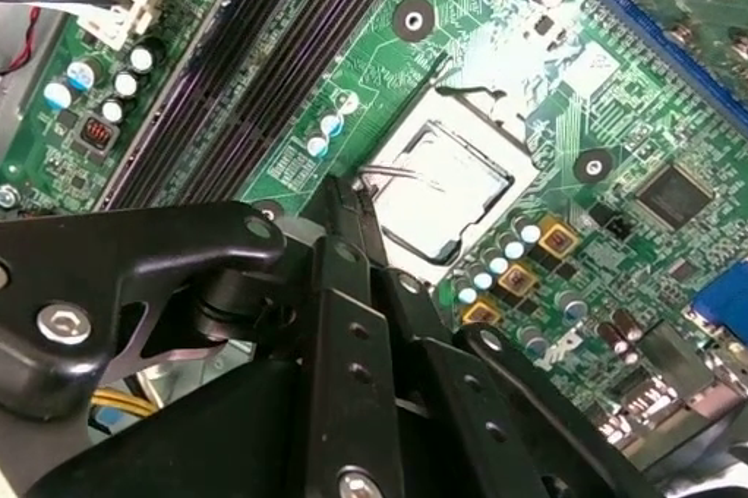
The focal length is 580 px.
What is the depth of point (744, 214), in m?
0.192
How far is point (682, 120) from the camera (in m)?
0.178
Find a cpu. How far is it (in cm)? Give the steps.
Position in the image: (453, 186)
Edges: (382, 145), (485, 230)
Span in pixels = sqrt((485 - 382)**2 + (230 - 145)**2) = 134 px
Real span ~ 4.5 cm
Depth = focal length * real span / span in pixels = 580 * 4.5 / 134 = 19.5 cm
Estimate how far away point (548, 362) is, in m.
0.223
